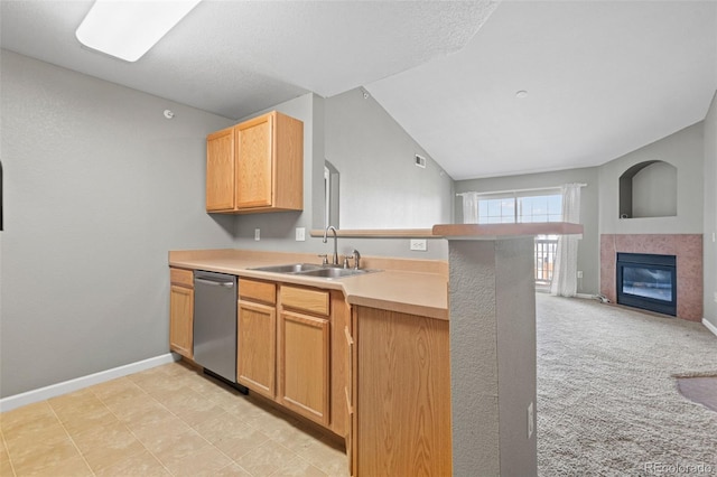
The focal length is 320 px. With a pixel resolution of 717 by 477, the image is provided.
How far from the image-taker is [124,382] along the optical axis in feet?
8.01

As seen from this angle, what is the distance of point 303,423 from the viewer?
1910 mm

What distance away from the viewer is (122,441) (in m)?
1.72

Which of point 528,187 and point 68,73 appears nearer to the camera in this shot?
point 68,73

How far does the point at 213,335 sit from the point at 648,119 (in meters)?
5.66

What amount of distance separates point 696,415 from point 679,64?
324 centimetres

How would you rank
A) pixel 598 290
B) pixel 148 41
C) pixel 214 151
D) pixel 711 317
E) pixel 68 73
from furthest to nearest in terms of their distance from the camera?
pixel 598 290 > pixel 711 317 > pixel 214 151 > pixel 68 73 > pixel 148 41

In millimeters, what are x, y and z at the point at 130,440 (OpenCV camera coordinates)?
(-1246, 1105, 1730)

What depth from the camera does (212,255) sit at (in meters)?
3.19

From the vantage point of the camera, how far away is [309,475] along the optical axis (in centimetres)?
149

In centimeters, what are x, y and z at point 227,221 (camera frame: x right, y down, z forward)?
(-139, -18, 337)

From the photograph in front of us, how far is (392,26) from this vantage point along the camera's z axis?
1.91m

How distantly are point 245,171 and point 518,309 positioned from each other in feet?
7.84

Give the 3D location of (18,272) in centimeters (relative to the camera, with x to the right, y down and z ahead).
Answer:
(-228, 23, 212)

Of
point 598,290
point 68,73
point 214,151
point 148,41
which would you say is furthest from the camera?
point 598,290

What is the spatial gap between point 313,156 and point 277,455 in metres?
2.11

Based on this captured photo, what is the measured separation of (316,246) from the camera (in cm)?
269

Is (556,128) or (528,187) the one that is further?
(528,187)

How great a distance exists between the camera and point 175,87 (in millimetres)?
2627

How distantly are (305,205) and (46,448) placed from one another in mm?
2128

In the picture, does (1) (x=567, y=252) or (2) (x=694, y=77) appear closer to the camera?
(2) (x=694, y=77)

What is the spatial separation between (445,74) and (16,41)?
3.70m

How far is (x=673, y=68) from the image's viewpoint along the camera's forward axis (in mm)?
3189
